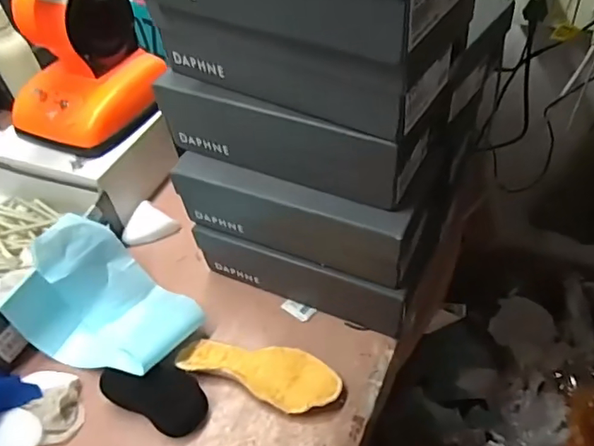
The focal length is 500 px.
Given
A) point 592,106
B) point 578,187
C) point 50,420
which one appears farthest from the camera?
point 578,187

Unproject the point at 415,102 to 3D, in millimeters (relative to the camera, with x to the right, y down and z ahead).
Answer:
(111, -111, 454)

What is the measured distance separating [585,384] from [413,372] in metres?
0.297

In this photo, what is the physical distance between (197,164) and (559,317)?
2.628 feet

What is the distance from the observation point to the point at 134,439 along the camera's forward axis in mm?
586

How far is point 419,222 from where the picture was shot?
59.2 cm

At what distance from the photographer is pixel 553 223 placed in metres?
0.899

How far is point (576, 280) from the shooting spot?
0.975m

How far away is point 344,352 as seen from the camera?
0.628m

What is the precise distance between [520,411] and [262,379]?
568 millimetres

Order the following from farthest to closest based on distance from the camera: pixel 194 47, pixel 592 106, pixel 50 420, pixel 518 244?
pixel 518 244
pixel 592 106
pixel 50 420
pixel 194 47

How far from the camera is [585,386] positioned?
0.847m

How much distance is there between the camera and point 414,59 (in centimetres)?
39.3

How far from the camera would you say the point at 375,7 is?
355mm

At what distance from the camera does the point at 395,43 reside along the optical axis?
0.362m

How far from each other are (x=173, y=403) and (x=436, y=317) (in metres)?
0.414

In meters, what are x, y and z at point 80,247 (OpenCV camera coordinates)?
(-0.284, 0.031, 0.684)

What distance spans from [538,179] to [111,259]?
28.24 inches

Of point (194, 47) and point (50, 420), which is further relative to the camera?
point (50, 420)

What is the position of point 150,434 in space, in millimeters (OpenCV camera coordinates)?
(-164, 241, 587)

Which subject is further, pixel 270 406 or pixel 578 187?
pixel 578 187

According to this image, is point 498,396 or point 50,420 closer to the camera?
point 50,420

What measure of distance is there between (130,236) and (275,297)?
250 millimetres
